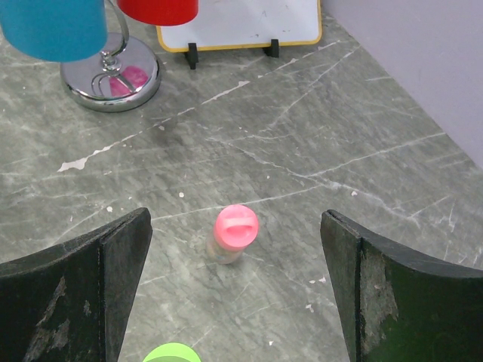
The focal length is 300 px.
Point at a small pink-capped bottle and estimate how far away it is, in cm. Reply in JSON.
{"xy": [235, 230], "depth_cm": 27.7}
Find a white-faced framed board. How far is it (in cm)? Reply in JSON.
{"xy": [225, 24], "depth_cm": 49.7}
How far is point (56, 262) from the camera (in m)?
0.08
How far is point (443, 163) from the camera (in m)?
0.53
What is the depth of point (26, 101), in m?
0.42
